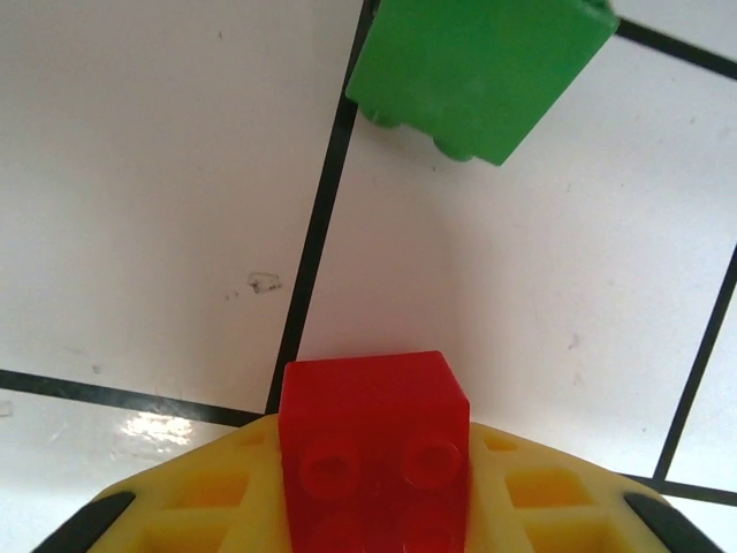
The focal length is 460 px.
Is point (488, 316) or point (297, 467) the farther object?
point (488, 316)

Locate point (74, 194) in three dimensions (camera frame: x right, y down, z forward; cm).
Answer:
(-5.5, -1.6, 8.5)

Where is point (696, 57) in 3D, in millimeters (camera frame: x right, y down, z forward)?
(72, -48, 98)

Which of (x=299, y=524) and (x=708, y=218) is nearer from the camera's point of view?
(x=299, y=524)

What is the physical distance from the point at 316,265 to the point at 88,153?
0.05 meters

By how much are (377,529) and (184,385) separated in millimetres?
48

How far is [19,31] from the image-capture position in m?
0.08

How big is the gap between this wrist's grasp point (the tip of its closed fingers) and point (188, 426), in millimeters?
39

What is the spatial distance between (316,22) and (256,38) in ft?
0.04

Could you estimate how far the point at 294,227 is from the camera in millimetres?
92

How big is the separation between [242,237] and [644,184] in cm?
8.9

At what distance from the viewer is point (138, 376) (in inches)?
3.63

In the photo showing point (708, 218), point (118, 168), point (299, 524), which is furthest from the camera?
point (708, 218)

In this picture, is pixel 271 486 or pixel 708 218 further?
pixel 708 218

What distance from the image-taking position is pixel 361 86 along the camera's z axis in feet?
0.25

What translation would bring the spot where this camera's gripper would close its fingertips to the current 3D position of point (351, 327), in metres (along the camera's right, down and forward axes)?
(-0.005, -0.024, 0.003)

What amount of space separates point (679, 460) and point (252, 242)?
12.0 cm

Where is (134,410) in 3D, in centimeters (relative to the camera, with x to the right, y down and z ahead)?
(-4.8, 2.7, 9.3)

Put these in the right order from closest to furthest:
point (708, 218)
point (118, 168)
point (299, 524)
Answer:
1. point (299, 524)
2. point (118, 168)
3. point (708, 218)

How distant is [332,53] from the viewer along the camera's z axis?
0.286ft

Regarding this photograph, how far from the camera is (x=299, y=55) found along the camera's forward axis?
0.09m

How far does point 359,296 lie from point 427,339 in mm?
18

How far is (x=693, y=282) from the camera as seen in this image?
0.354 feet

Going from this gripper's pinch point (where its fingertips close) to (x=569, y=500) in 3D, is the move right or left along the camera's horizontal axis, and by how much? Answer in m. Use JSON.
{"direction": "right", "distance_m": 0.027}

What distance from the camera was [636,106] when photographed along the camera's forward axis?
0.10 meters

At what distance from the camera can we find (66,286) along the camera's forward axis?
87 mm

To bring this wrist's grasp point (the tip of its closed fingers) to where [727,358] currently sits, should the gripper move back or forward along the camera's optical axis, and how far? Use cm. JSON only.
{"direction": "forward", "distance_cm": 1.9}
